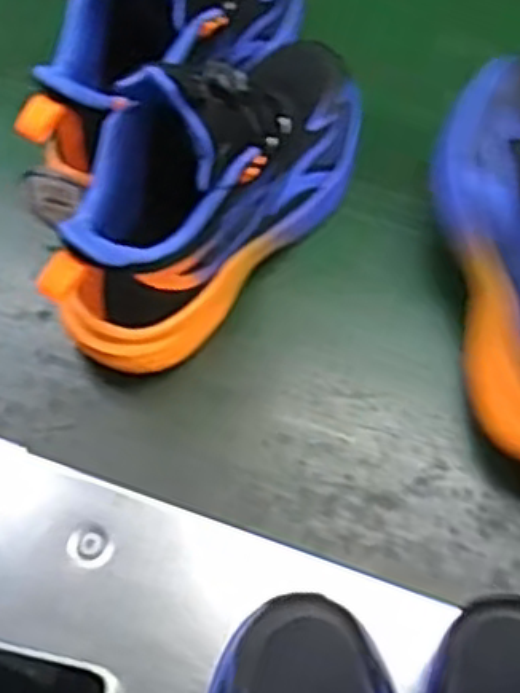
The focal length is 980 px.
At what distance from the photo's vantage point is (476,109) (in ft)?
1.784

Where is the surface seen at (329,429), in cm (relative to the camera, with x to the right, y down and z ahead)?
(3.8, 4.5, 53.8)

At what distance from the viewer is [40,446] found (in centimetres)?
54.4

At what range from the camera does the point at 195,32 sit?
0.540 metres

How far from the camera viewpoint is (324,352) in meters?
0.563

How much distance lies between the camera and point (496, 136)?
1.726ft

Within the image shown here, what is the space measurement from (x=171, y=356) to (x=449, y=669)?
0.752 ft

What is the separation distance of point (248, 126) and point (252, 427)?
164 millimetres

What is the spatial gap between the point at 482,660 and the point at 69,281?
25.0 centimetres

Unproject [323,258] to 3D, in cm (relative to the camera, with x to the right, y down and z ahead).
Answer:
(3.9, -5.4, 59.3)

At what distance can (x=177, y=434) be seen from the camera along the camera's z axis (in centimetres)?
55.0

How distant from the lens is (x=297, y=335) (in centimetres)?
56.7

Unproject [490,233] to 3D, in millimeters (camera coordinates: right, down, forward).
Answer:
(124, -61, 517)

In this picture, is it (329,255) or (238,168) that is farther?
(329,255)

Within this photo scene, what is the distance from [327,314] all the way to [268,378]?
0.174 ft

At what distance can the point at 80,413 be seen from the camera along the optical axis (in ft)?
1.812

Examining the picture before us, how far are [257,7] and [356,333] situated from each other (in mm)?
222

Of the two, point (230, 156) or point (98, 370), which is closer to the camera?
point (230, 156)

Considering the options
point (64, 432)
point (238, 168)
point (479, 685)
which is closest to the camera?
point (479, 685)

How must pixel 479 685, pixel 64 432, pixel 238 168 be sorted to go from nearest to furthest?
pixel 479 685 < pixel 238 168 < pixel 64 432

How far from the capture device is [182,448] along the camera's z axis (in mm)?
548

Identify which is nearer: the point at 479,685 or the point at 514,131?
the point at 479,685

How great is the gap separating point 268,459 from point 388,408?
0.072 meters
